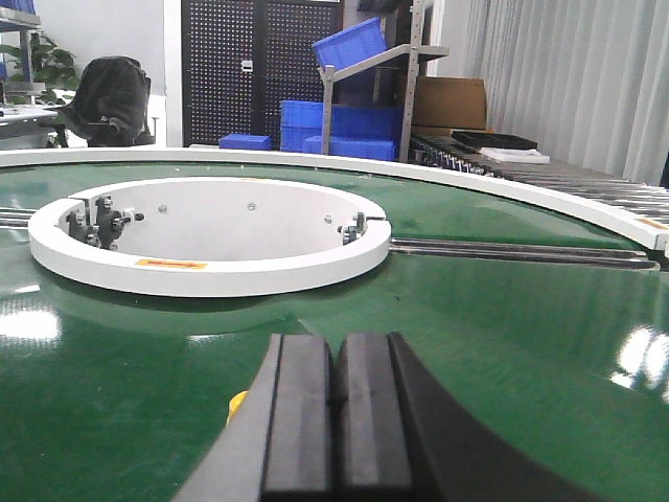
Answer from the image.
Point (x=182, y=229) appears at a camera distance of 116.0 cm.
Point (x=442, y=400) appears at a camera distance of 9.4 cm.
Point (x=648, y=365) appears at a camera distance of 54.3 cm.
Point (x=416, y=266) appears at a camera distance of 80.2 cm.
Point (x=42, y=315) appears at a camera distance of 56.5 cm.
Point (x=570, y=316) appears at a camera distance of 65.6 cm.
